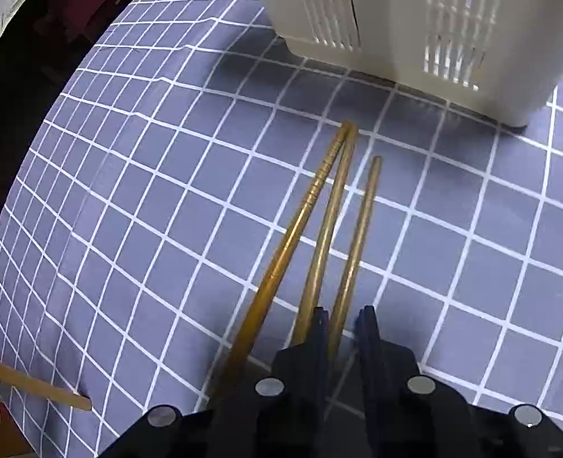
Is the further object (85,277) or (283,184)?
(85,277)

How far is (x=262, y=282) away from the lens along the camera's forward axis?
0.14m

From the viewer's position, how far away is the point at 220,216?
161 mm

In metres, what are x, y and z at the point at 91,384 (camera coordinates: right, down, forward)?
(-0.112, 0.085, 0.162)

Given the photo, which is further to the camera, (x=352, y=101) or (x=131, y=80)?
(x=131, y=80)

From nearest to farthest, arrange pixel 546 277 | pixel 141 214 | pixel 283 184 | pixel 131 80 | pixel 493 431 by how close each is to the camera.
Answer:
pixel 493 431 < pixel 546 277 < pixel 283 184 < pixel 141 214 < pixel 131 80

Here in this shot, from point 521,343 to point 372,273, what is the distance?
0.07 m

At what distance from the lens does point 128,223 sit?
179mm

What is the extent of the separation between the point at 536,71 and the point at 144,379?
0.21 m

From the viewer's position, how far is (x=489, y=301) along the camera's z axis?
114 millimetres

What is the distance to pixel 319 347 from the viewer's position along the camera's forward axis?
95 millimetres

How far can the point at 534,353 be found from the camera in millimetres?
102

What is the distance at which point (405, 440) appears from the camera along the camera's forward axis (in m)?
0.06

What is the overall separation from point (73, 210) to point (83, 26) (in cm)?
116.6

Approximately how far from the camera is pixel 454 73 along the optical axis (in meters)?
0.12

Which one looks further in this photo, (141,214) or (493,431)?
(141,214)

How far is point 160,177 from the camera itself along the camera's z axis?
180 millimetres

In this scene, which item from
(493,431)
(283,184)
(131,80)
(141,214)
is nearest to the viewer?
(493,431)

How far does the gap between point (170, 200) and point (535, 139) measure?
18.0cm

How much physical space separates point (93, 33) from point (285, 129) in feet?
4.21

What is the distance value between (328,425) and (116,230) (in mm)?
147

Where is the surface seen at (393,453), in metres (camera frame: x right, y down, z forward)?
(0.022, 0.048, 0.060)

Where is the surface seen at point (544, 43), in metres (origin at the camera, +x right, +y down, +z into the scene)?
(0.080, -0.061, 0.075)
